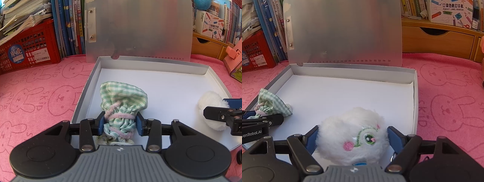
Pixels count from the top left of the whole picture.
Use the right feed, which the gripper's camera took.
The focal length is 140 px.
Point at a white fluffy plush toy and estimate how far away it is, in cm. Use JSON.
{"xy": [354, 136], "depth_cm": 10.9}
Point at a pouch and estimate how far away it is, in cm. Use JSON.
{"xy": [272, 105], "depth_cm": 19.7}
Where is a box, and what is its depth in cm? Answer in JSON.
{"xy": [337, 88], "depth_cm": 26.5}
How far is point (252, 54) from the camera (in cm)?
41.1
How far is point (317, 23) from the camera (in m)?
0.30
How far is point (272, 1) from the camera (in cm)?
28.9
